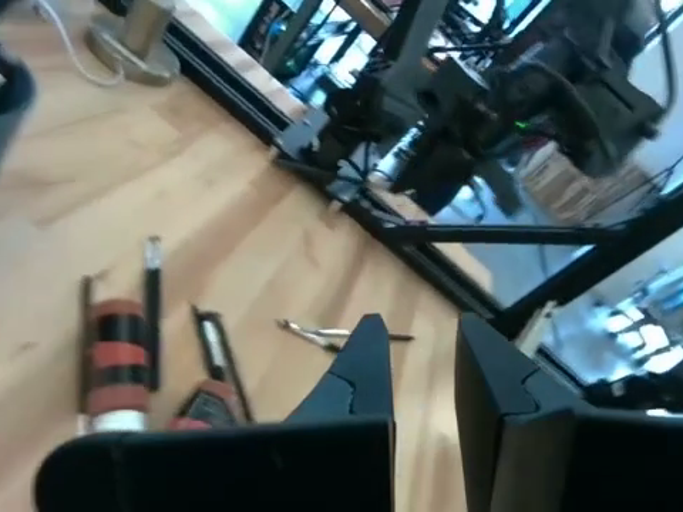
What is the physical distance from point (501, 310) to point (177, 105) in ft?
1.738

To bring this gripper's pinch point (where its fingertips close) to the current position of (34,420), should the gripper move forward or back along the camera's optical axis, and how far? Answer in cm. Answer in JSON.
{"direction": "forward", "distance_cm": 16.7}

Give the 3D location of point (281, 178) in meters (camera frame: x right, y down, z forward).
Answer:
(-0.076, -0.099, 0.598)

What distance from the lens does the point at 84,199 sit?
0.394 meters

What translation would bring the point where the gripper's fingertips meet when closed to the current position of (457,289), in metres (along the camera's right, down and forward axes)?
(0.155, 0.030, 0.568)

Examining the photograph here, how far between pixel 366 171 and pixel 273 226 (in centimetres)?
18.1

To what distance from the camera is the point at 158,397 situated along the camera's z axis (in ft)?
1.071

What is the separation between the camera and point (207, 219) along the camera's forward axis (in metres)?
0.467

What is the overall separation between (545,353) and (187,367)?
0.588 m

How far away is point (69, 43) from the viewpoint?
0.493 m

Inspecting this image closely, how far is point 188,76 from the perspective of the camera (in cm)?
61.1

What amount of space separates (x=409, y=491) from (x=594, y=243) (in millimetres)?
382

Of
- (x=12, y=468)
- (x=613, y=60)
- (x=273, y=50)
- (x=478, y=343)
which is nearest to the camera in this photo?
(x=478, y=343)

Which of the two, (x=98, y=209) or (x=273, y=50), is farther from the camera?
(x=273, y=50)

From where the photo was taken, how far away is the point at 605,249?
56.4cm

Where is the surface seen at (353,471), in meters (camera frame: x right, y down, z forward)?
(0.001, 0.017, 0.035)

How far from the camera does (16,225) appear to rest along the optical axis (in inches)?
13.55

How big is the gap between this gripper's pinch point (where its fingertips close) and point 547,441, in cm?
6.6

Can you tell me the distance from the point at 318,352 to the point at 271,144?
310mm

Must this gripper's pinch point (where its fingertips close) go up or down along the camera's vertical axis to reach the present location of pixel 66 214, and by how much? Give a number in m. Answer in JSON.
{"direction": "up", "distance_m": 0.053}

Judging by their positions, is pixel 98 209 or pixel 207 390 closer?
pixel 207 390

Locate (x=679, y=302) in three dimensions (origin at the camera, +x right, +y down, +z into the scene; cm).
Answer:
(280.1, 38.3, 359.5)

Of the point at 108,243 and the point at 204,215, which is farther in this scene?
the point at 204,215

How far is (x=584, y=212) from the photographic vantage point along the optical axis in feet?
14.947

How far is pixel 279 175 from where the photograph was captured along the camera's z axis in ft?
1.970

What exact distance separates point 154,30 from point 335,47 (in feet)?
8.219

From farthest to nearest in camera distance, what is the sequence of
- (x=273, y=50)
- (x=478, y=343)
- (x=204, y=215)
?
(x=273, y=50) → (x=204, y=215) → (x=478, y=343)
